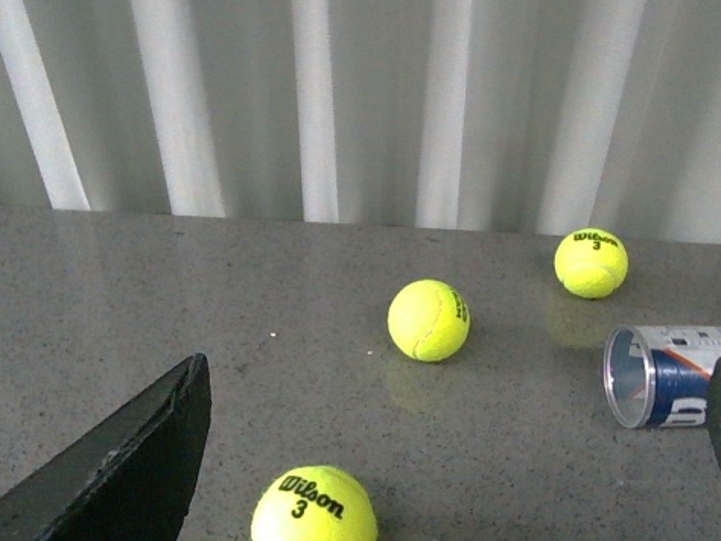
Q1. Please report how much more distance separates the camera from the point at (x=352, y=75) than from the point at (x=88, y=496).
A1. 541 mm

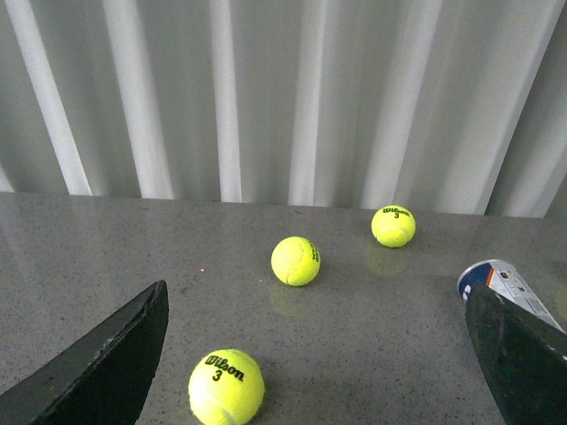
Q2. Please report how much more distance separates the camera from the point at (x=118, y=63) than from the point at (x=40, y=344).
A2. 179 mm

